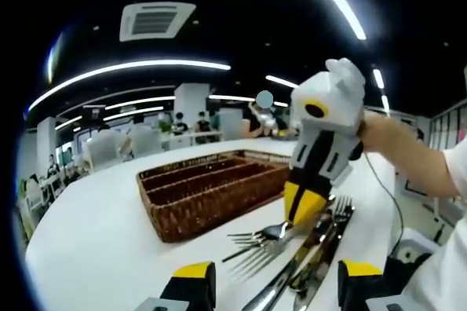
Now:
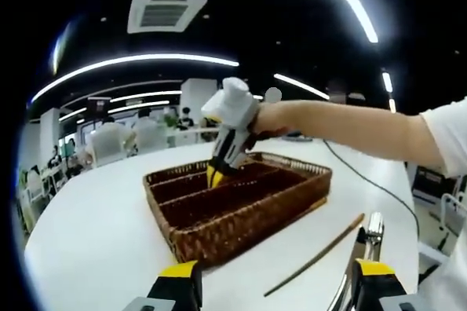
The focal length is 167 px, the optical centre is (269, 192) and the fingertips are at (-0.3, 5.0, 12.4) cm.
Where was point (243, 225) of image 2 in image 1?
[211, 205]
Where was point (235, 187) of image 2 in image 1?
[212, 177]
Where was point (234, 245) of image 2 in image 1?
[204, 221]
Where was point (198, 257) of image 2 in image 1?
[173, 230]
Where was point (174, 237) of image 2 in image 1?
[154, 212]
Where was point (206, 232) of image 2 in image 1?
[178, 207]
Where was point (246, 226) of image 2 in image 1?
[213, 206]
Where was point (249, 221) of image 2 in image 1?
[216, 201]
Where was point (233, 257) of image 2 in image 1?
[203, 232]
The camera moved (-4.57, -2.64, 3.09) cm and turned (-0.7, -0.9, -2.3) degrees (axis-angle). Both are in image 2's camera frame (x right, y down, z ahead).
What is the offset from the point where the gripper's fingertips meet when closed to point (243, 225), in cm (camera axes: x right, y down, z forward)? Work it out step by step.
In image 1: (211, 205)
Lens distortion: too large to triangulate
Depth: about 18.5 cm
Right of the camera = (x - centre x) * depth / focal length = (243 - 269) * 18.5 / 167 = -2.9 cm
Down from the camera = (y - centre y) * depth / focal length = (225 - 192) * 18.5 / 167 = 3.7 cm
From the fingertips = (right, down, depth) - fingertips = (-2.9, 3.7, 18.5) - (-0.3, 5.0, 12.4) = (-2.6, -1.3, 6.1) cm
Between the fingers? no
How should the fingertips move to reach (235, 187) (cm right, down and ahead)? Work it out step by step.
In image 1: (212, 177)
Lens distortion: too large to triangulate
Depth: about 26.9 cm
Right of the camera = (x - centre x) * depth / focal length = (235 - 269) * 26.9 / 167 = -5.5 cm
Down from the camera = (y - centre y) * depth / focal length = (187 - 192) * 26.9 / 167 = -0.8 cm
From the fingertips = (right, down, depth) - fingertips = (-5.5, -0.8, 26.9) - (-0.3, 5.0, 12.4) = (-5.2, -5.8, 14.5) cm
Between the fingers? no
